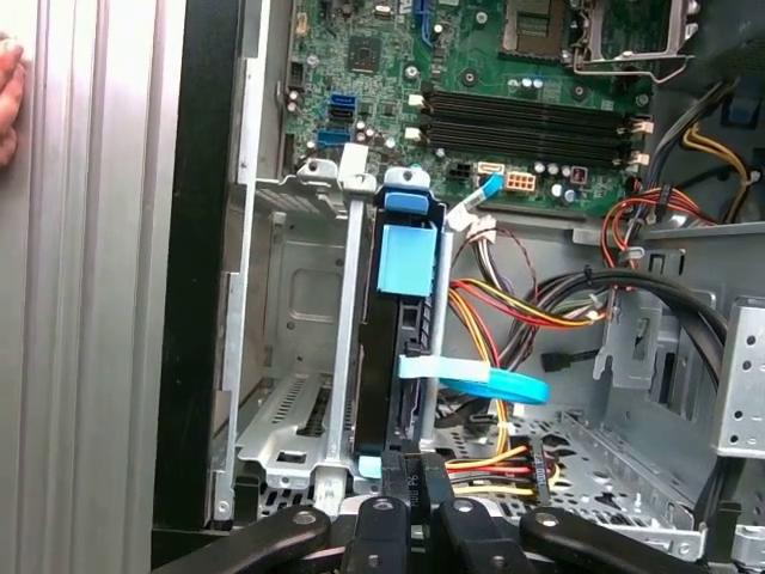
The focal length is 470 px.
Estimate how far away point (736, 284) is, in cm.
23.0
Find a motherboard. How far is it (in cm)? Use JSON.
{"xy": [458, 89], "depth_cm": 31.7}
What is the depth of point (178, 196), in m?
0.164
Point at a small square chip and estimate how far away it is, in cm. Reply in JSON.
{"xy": [365, 48], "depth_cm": 31.3}
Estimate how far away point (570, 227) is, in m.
0.336
